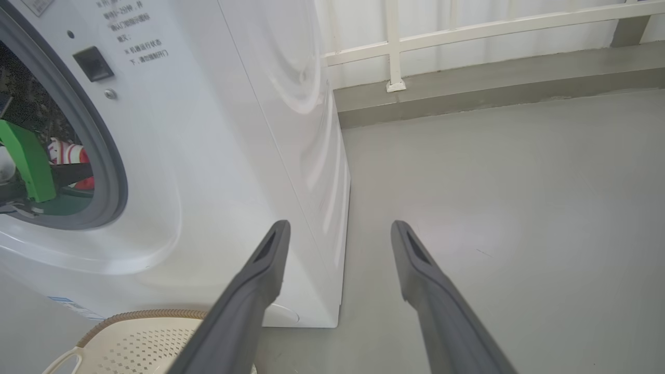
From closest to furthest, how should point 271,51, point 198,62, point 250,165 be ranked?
point 198,62 < point 250,165 < point 271,51

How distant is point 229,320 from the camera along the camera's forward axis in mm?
61

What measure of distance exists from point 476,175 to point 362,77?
0.600 meters

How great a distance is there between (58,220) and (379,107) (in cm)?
85.9

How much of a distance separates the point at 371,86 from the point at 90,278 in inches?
39.59

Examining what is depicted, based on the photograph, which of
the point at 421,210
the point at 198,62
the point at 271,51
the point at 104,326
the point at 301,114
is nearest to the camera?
the point at 198,62

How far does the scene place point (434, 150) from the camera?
758 millimetres

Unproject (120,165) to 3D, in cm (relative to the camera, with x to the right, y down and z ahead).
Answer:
(-21.2, -2.1, 24.6)

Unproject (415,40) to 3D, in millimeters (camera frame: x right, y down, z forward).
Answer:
(286, -506, 855)

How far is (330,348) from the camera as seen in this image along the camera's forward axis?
0.421m

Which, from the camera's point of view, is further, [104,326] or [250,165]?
[104,326]

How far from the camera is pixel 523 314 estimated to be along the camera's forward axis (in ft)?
1.285

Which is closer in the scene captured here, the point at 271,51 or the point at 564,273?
the point at 271,51

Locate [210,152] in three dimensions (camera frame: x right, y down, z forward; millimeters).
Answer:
(-97, -27, 200)

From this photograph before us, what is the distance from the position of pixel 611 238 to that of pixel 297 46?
2.093 ft

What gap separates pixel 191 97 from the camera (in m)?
0.170

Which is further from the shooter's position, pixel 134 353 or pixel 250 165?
pixel 134 353

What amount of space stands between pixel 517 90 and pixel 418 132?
350 millimetres

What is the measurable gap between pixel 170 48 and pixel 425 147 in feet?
2.414

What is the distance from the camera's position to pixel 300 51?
0.348 m

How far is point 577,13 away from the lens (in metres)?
0.744

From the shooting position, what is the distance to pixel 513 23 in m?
0.795

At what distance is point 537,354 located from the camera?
0.348 metres
